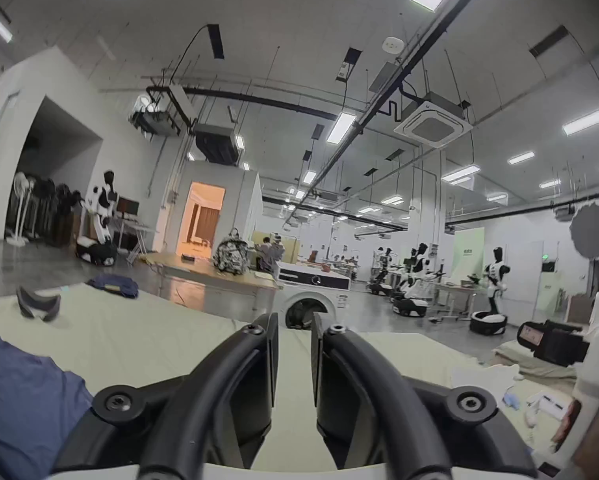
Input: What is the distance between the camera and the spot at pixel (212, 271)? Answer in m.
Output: The spot at pixel (212, 271) sits about 1.50 metres away.
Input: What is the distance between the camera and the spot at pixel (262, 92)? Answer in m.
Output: The spot at pixel (262, 92) sits about 5.50 metres away.
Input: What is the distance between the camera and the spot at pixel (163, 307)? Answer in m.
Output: The spot at pixel (163, 307) sits about 0.96 metres away.
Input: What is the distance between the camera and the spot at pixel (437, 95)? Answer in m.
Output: The spot at pixel (437, 95) sits about 2.59 metres away.
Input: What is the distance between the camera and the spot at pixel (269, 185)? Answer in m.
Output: The spot at pixel (269, 185) sits about 9.07 metres away.
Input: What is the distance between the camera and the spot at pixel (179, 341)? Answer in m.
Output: The spot at pixel (179, 341) sits about 0.71 metres away.
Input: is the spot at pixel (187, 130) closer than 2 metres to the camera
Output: no
